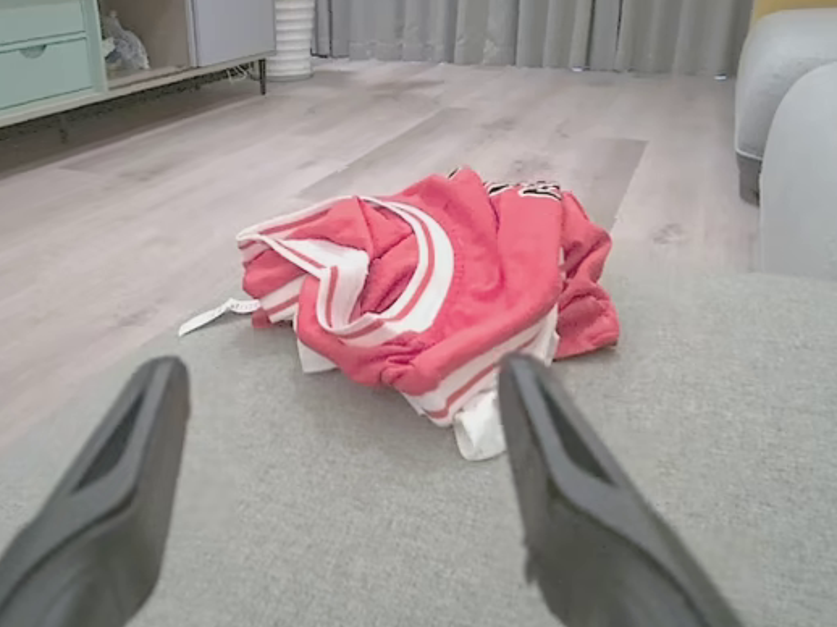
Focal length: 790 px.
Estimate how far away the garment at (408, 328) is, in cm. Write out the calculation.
True size ≈ 14.8 cm
Opposite edges: (302, 354), (599, 282)
Size in the image = √((599 − 302)² + (354 − 282)²) = 306 px
Distance = focal length × true size / size in the image = 790 × 14.8 / 306 = 38.2 cm
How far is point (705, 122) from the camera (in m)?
2.537
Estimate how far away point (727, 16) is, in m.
3.282
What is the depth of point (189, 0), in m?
2.573
